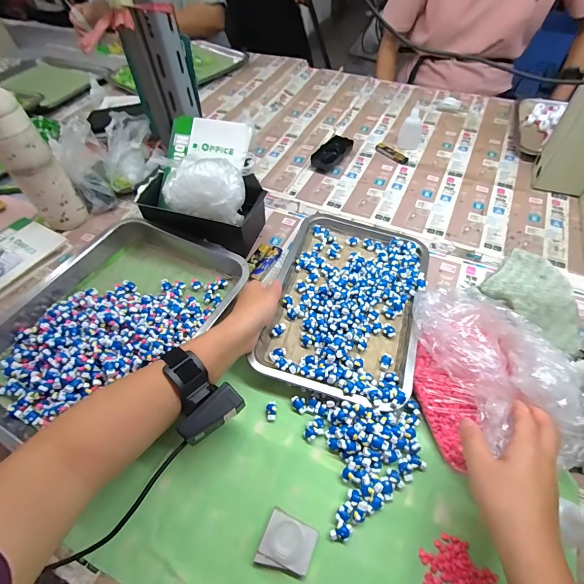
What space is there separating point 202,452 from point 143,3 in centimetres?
61.2

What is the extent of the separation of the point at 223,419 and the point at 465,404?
0.904 feet

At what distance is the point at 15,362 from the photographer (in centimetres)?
44.6

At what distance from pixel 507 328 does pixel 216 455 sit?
0.39 meters

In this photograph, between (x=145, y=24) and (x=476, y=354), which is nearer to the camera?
(x=476, y=354)

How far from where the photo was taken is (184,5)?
122.9 cm

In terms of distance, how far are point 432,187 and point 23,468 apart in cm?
74.4

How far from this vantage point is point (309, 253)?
54.8cm

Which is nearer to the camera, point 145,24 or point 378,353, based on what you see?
point 378,353

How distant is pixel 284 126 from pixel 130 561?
2.923ft

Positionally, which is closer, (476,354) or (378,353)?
(476,354)

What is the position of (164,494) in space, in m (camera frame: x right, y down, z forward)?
(-0.139, 0.223, 0.346)

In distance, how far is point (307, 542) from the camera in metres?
0.30

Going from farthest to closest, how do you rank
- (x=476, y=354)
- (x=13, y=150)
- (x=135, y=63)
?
(x=135, y=63)
(x=13, y=150)
(x=476, y=354)

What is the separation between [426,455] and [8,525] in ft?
1.23

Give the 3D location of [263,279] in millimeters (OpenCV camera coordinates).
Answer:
(-45, -17, 542)

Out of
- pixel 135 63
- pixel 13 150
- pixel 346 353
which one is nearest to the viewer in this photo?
pixel 346 353

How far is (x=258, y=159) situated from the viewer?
785 millimetres

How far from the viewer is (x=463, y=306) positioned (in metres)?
0.40

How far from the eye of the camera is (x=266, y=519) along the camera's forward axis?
0.32 m

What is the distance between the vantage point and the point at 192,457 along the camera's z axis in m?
0.37

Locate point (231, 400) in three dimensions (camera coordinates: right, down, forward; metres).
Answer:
(-0.063, 0.116, 0.343)

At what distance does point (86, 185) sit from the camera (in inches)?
24.56
